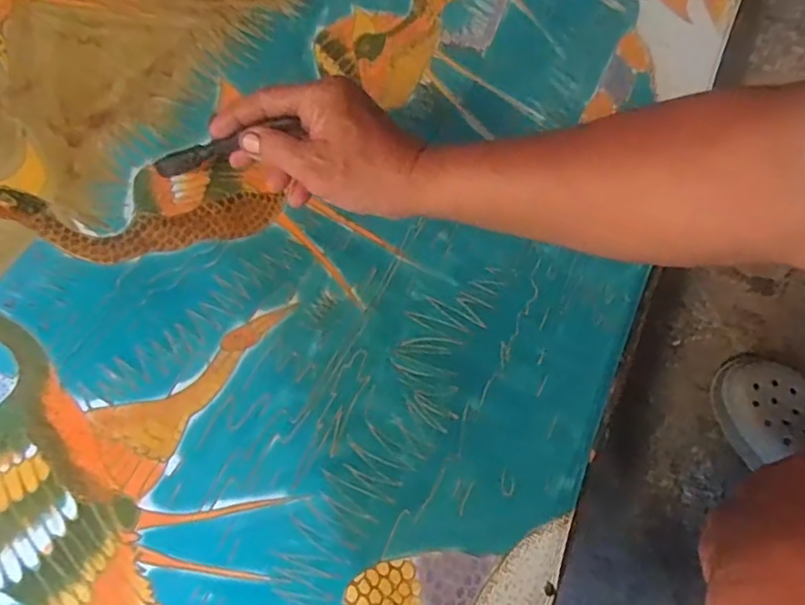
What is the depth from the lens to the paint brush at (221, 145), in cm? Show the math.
Edge pixels: (155, 169), (300, 122)
Physical size parallel to the image plane ≈ 11.3 cm
Size in the image = √((300 - 155)² + (169 - 122)²) = 152 px
Focal length ≈ 610 px
Distance = focal length × physical size / size in the image = 610 × 11.3 / 152 = 45.3 cm
